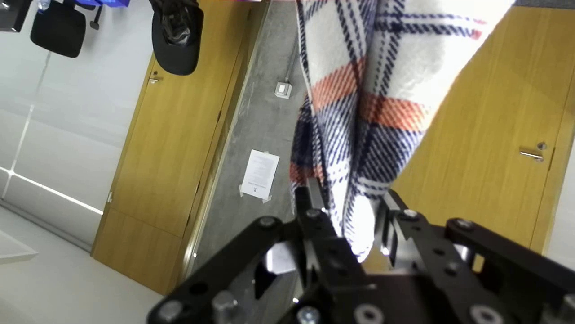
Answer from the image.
The point at x=101, y=216 appears at a camera distance of 3.12 m.
Of the point at x=541, y=130 and the point at x=214, y=26, nearest the camera position is the point at x=541, y=130.
The nearer to the camera, of the point at x=224, y=239 and the point at x=73, y=243, is the point at x=224, y=239.
Comparing the point at x=34, y=182 with the point at x=115, y=312, the nearer to the camera is the point at x=115, y=312.
Taking depth into account, the point at x=224, y=239 and the point at x=214, y=26 are 1.97 m apart.
